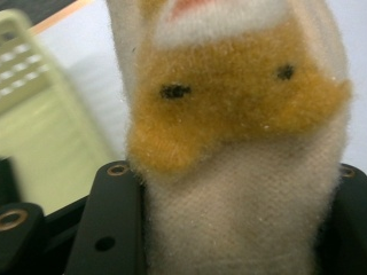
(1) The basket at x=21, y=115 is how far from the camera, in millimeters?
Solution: ~280 millimeters
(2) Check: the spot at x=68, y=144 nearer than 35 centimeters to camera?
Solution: yes
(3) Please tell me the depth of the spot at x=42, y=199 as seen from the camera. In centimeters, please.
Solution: ~24.7 centimeters
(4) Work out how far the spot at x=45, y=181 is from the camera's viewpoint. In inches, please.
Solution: ~9.9 inches
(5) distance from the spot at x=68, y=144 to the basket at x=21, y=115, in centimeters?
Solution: ~6.8 centimeters
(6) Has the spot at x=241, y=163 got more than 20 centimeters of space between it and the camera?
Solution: no
